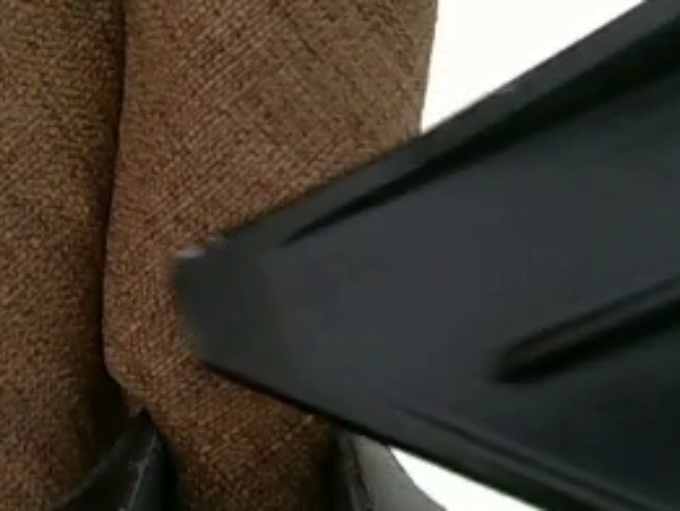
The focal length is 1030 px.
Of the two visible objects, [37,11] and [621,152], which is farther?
[37,11]

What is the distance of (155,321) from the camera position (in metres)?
0.127

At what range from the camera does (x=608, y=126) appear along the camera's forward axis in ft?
0.316

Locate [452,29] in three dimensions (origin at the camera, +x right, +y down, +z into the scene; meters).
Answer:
(0.021, -0.044, 0.203)

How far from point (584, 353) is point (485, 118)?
0.023 meters

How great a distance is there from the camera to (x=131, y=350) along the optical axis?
128 mm

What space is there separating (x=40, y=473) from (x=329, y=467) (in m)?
0.037

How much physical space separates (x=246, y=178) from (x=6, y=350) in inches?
1.40

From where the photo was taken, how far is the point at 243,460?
0.127 m

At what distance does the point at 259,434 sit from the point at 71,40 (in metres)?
0.053

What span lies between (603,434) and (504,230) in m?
0.021

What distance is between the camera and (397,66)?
5.17 inches

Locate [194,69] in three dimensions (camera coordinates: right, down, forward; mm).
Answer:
(-18, -22, 123)

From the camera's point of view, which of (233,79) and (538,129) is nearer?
(538,129)

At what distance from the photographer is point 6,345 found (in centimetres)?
11.9

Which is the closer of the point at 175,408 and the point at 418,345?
the point at 418,345

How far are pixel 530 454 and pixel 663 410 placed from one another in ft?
0.040

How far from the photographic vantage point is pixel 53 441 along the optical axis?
12.7cm

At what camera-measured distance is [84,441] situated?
0.429ft

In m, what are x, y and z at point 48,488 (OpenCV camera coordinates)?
(-0.038, 0.030, 0.128)

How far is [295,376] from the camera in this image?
10.0cm
